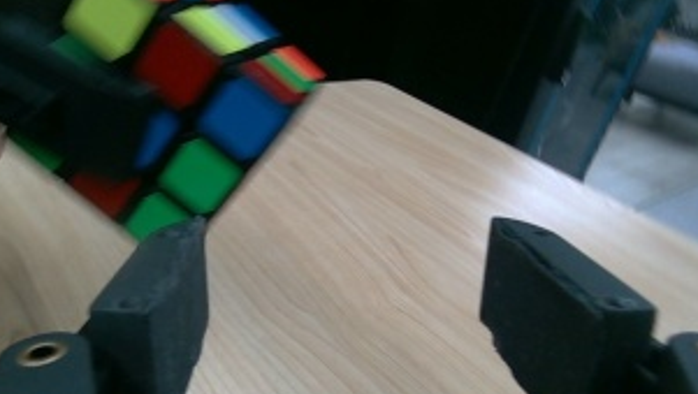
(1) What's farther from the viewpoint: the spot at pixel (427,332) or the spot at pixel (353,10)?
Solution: I'd go with the spot at pixel (353,10).
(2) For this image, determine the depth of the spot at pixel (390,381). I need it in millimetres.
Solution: The depth is 238 mm.
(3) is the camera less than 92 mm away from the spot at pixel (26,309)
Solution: no
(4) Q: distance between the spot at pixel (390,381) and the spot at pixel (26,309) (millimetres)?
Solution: Around 179 mm, point to point.
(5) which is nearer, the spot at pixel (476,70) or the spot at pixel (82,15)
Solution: I'd say the spot at pixel (82,15).
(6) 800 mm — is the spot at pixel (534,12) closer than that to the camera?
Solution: no
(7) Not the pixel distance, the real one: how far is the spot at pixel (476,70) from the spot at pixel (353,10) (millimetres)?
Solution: 374 mm or so.
